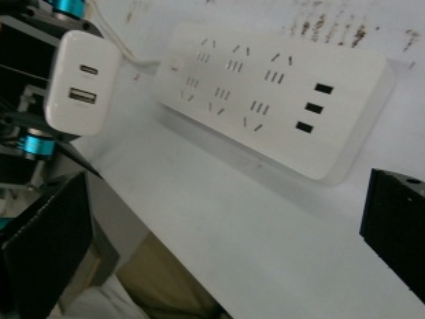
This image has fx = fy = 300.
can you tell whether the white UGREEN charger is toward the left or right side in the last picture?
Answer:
left
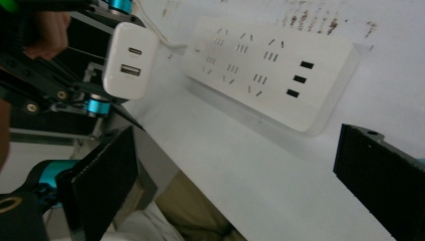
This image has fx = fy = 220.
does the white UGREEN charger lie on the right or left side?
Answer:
left
